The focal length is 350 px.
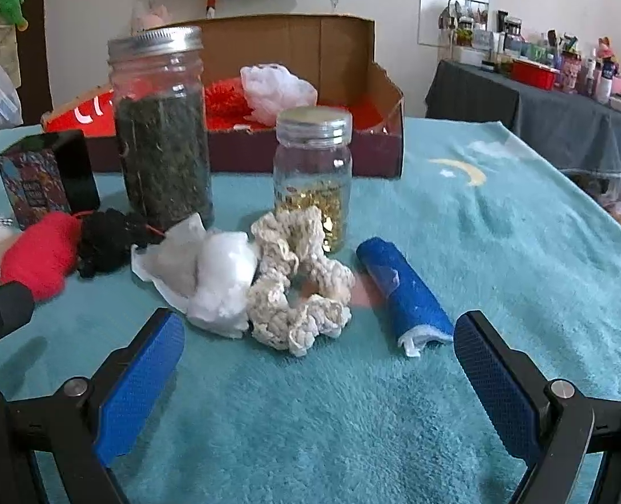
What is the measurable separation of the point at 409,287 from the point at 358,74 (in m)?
0.413

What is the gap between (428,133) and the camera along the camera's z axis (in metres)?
0.420

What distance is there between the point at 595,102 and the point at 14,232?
1372 millimetres

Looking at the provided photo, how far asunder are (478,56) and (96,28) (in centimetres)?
163.9

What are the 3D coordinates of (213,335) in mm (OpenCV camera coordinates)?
(-44, 38, 153)

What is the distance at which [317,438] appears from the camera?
113 millimetres

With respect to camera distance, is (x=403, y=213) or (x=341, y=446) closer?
(x=341, y=446)

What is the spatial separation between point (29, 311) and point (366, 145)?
25.2 cm

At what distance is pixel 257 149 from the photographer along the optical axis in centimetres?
27.6

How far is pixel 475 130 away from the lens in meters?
0.446

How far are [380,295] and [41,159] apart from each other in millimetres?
231

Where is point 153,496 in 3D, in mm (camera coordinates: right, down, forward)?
(-52, 84, 89)

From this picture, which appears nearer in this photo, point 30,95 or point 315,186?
point 315,186

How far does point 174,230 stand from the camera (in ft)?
0.639

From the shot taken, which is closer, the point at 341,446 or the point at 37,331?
the point at 341,446

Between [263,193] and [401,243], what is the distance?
0.113 meters

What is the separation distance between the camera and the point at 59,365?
126 mm

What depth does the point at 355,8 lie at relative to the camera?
3.582 ft

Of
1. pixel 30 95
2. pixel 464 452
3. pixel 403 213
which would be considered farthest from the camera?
pixel 30 95

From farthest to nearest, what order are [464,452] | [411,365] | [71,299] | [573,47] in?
[573,47] > [71,299] > [411,365] > [464,452]

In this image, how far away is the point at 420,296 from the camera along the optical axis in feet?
0.494

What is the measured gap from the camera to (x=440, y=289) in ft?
0.582

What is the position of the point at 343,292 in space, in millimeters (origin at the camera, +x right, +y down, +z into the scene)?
(15, 18, 159)
